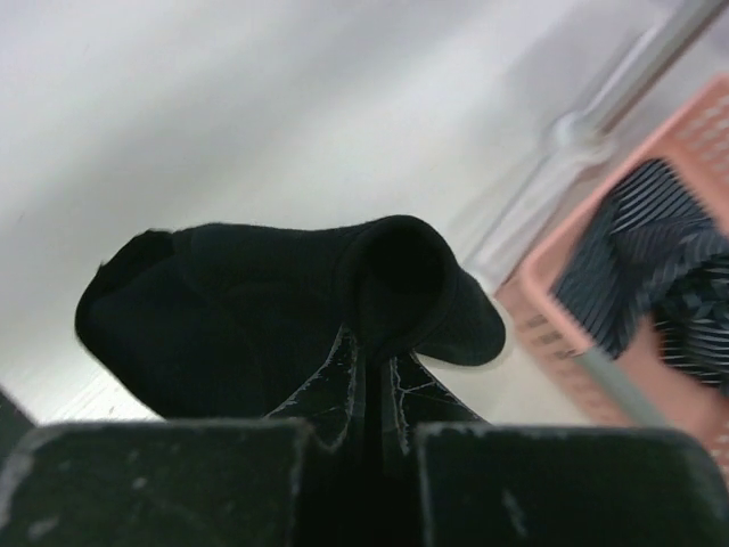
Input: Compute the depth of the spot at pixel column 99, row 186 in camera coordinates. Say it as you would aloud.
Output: Thirty-six centimetres
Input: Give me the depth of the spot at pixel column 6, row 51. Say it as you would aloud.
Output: Thirty-nine centimetres
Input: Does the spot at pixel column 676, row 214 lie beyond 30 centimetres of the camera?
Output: Yes
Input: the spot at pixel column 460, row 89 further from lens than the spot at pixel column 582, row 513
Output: Yes
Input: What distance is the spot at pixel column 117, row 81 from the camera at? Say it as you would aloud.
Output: Thirty-nine centimetres
